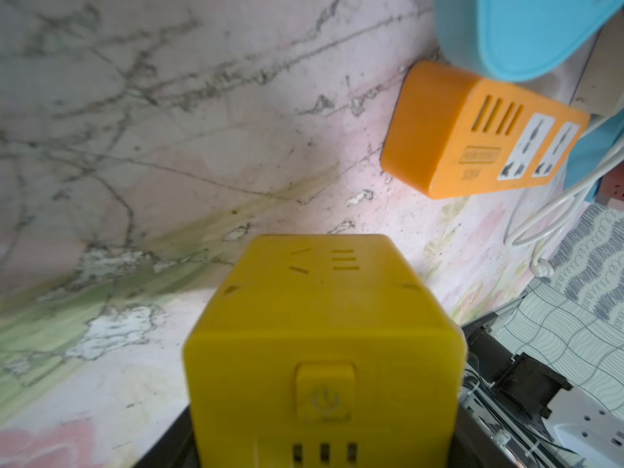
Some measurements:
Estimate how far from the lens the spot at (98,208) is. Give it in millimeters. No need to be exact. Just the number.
81
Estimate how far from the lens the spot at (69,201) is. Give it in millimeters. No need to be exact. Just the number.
76
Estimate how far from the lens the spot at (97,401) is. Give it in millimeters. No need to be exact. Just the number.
118
